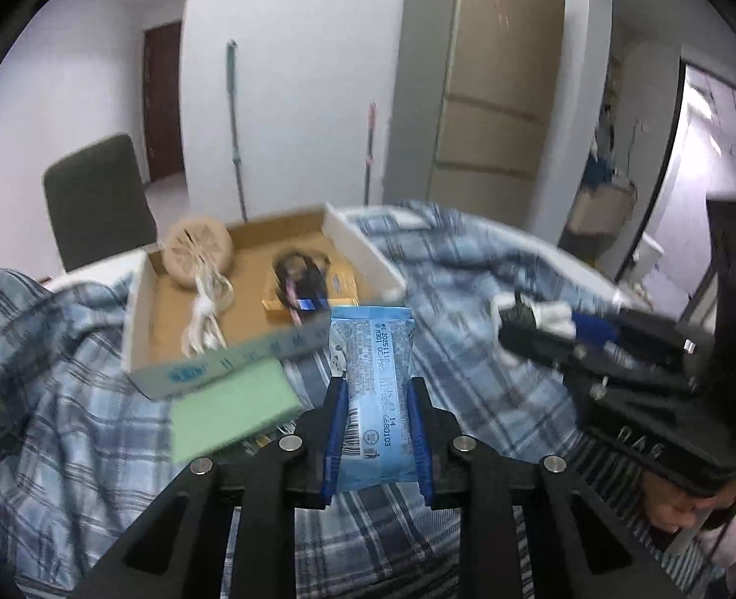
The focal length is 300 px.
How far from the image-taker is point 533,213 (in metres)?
1.345

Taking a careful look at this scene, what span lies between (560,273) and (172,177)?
165.95 inches

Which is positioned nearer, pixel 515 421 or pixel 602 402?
pixel 602 402

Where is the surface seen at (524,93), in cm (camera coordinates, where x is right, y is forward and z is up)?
(57.4, 81.0, 77.7)

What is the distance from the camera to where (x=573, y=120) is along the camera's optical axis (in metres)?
1.003

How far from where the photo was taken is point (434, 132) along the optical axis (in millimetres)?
914

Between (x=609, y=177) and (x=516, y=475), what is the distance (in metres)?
1.971

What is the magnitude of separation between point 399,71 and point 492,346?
1.332 meters

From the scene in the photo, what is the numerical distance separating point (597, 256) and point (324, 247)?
103.72 inches

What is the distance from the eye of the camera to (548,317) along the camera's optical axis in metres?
0.150

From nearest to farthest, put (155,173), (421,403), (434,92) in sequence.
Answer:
(421,403) < (434,92) < (155,173)

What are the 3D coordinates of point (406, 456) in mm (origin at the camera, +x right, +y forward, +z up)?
(14, 100, -58)

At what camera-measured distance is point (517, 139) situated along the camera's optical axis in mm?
943

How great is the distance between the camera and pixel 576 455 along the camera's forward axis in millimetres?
165

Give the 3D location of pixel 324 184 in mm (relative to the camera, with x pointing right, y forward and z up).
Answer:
(-210, 1367, 556)

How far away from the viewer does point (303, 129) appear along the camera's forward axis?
1.163 meters

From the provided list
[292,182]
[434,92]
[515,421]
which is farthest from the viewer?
[292,182]

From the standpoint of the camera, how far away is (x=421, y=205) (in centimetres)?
50.6

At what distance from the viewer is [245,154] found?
1.145 metres

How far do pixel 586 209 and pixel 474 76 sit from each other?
117.5 centimetres

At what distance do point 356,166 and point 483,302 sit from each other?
1.245 metres

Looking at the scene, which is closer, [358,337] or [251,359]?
[358,337]
